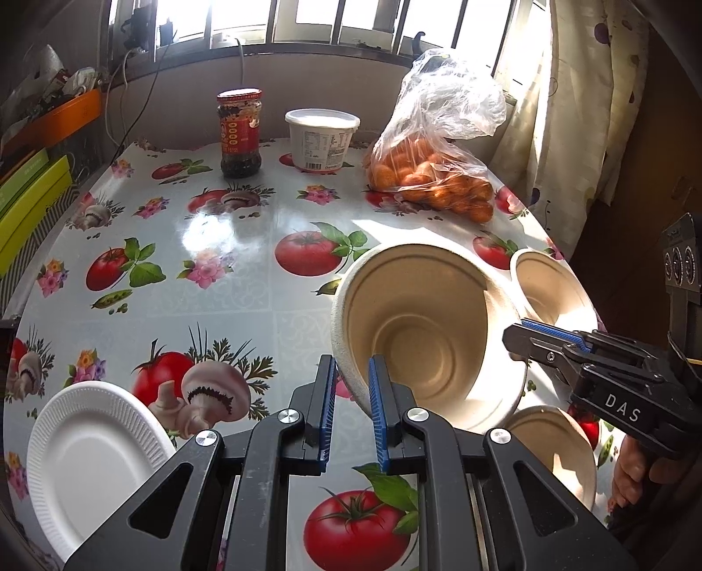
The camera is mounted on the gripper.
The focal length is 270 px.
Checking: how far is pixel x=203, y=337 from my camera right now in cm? about 19.4 centimeters
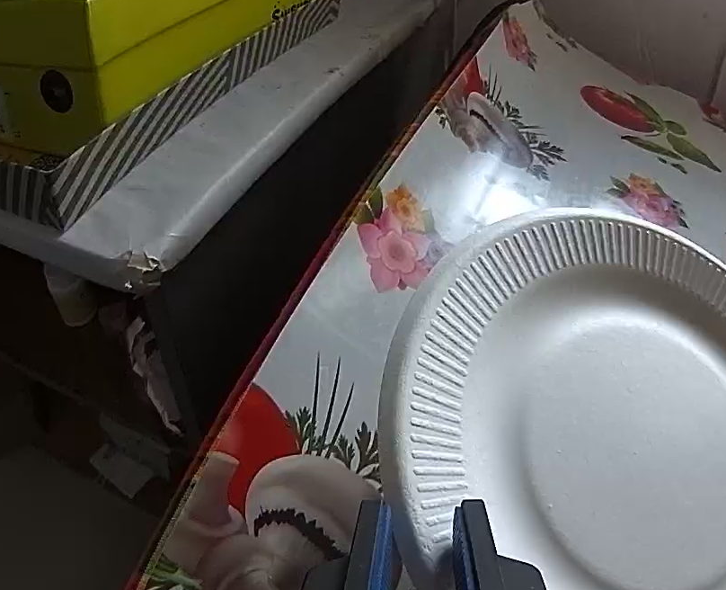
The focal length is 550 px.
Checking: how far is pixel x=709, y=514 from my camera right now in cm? about 13.6 centimeters
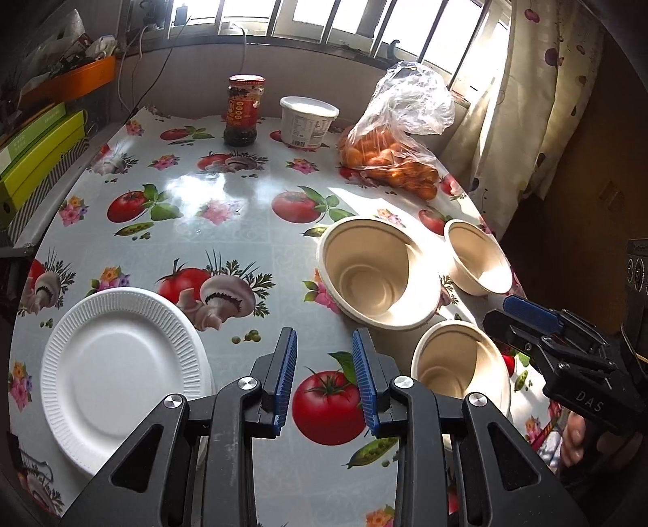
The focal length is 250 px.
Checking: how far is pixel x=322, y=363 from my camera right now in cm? about 21.3 centimeters
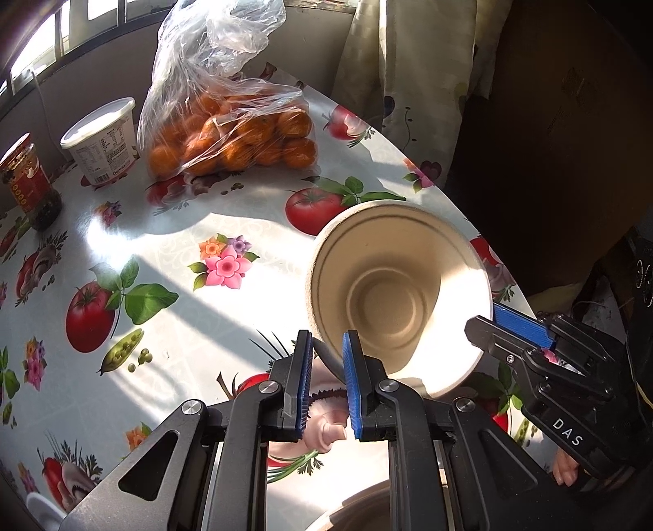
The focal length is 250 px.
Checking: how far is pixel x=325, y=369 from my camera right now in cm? about 16.5 centimeters
